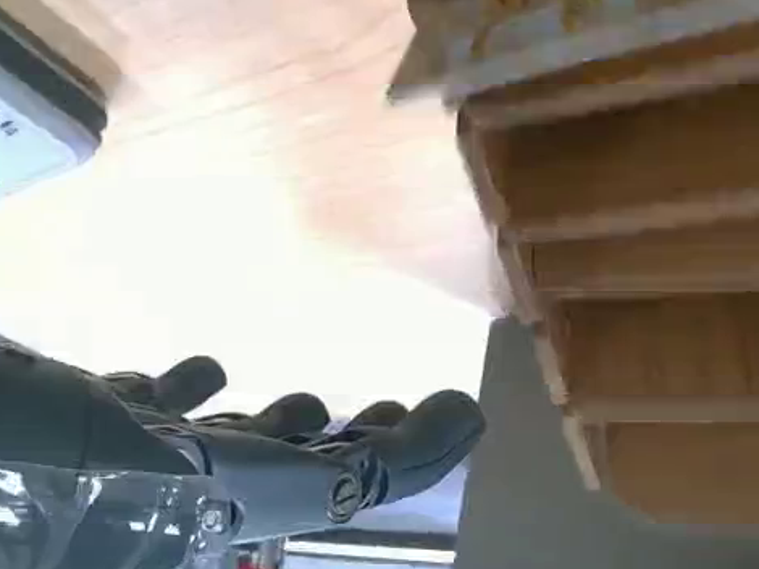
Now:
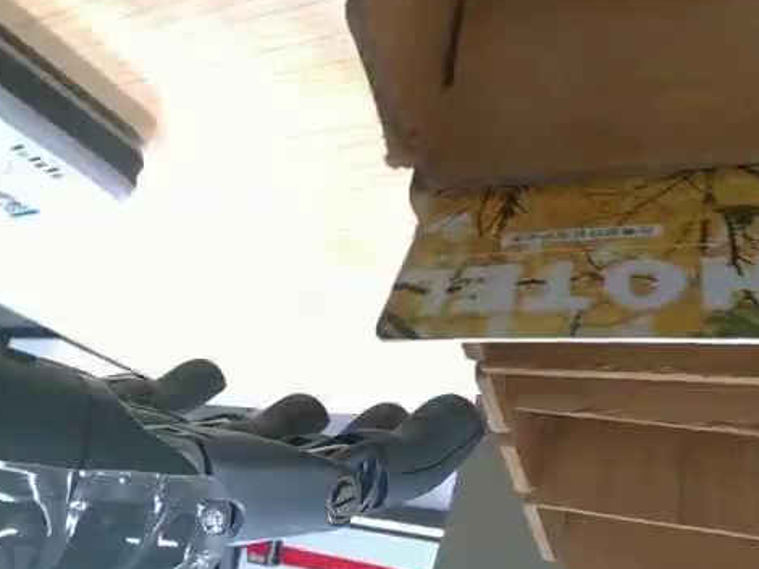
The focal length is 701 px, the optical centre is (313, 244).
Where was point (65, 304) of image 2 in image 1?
[41, 316]
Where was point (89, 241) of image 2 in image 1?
[60, 233]
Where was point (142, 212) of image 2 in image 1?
[104, 186]
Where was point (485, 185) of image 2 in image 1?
out of view
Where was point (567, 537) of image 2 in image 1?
[613, 457]
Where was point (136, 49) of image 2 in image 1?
out of view
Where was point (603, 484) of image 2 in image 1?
[651, 378]
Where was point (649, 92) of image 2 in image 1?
out of view
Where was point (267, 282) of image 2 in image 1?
[252, 264]
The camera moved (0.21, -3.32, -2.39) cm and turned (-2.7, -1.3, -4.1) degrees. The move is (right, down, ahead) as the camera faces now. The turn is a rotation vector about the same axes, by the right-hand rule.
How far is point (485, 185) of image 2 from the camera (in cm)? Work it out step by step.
In image 1: out of view, so can't triangulate
Depth by eye: about 12.4 cm
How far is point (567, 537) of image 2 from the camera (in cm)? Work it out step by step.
In image 1: (613, 457)
Lens distortion: small
With the camera's turn undone = (613, 457) rotated by (2.7, 1.3, 4.1) degrees = (613, 445)
Parallax in y = 445 - 537 = -92 px
Pixels from centre = 445 - 244 = 201 px
Depth = (focal length * move down - pixels from centre * move ahead) / parallax = (701 * (-3.32) - 201 * (-2.39)) / (-92) = (-2327.32 - (-480.39)) / (-92) = -1846.93 / (-92) = 20.1 cm
